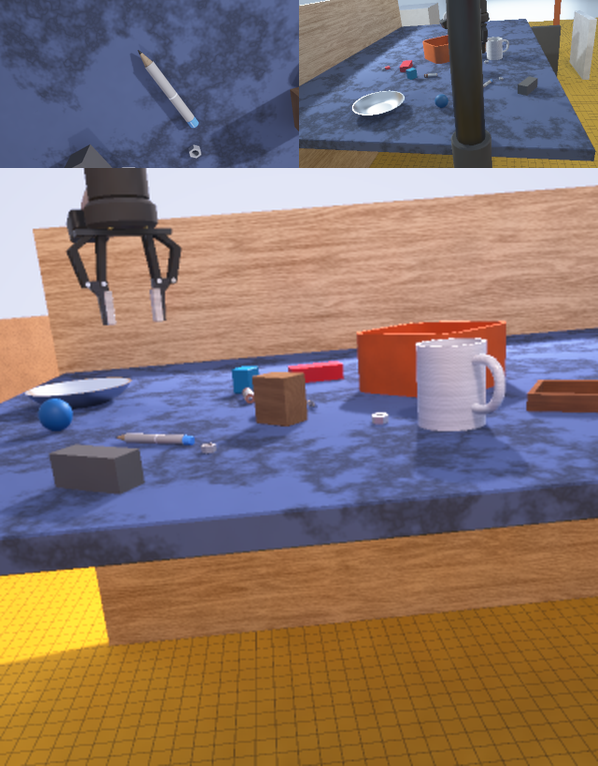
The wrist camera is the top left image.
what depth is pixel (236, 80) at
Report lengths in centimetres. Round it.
That's 23 cm.

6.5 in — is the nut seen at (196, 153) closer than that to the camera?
no

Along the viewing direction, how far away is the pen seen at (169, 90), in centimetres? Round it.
It's roughly 23 cm from the lens.

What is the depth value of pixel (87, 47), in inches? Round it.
The depth is 9 in.

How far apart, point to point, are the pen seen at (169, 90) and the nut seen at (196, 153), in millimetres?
Somewhere around 91 mm.

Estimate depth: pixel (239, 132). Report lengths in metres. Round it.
0.25 m or so.

